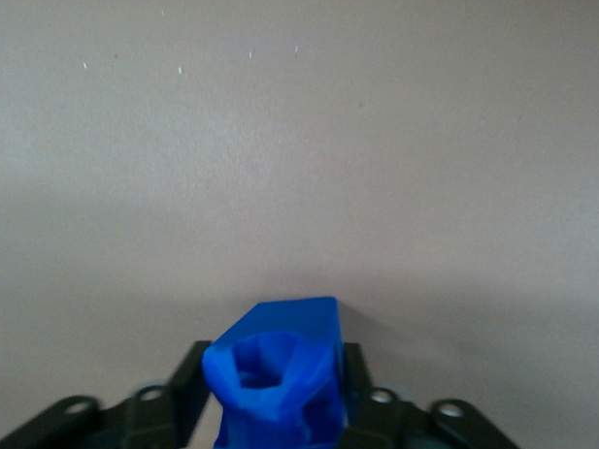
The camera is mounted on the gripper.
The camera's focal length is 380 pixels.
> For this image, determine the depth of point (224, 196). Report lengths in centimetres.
21.6 cm
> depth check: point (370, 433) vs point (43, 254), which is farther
Point (43, 254)
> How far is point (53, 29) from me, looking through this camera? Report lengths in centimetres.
23.0 cm
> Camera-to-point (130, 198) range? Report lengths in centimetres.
22.3 cm
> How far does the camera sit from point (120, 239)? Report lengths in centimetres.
22.3 cm
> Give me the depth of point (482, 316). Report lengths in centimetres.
19.8 cm
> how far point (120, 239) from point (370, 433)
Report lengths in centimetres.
18.9 cm
